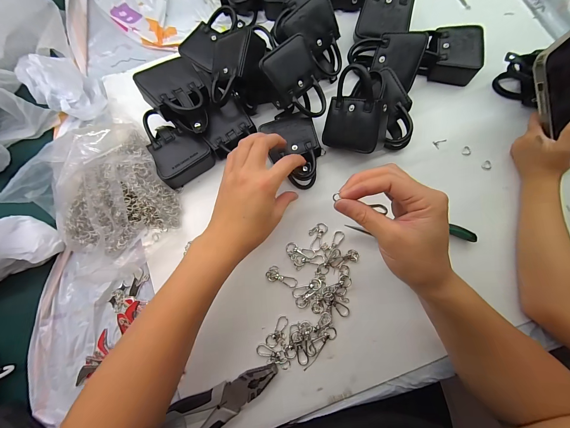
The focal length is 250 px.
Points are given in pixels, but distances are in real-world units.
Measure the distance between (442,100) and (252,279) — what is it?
1.249 ft

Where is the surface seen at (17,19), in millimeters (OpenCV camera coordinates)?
(-412, -300, 384)

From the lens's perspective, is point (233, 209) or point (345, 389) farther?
point (345, 389)

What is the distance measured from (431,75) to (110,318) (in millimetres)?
571

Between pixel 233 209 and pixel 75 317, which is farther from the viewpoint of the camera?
pixel 75 317

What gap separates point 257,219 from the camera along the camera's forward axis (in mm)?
260

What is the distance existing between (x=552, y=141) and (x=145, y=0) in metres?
0.633

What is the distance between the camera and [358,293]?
32.0 cm

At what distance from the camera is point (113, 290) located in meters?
0.336

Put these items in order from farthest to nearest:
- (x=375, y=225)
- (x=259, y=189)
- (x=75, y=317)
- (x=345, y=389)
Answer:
(x=75, y=317) → (x=345, y=389) → (x=259, y=189) → (x=375, y=225)

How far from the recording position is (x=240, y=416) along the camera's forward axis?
0.296m

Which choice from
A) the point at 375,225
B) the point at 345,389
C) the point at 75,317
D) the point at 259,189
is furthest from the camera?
the point at 75,317

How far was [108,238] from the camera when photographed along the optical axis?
1.112ft

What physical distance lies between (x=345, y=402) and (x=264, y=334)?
12.2 cm

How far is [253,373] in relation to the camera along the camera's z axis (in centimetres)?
29.6

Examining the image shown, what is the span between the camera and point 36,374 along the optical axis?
1.029ft

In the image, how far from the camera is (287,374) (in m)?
0.304

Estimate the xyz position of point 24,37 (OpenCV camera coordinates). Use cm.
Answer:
(-41.1, -27.8, 39.2)

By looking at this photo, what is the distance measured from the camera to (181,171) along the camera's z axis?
0.334m

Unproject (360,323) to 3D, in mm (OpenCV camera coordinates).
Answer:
(95, 136, 311)

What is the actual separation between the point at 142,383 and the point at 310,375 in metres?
0.184

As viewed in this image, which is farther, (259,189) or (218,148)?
(218,148)

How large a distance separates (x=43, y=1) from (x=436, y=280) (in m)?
0.697
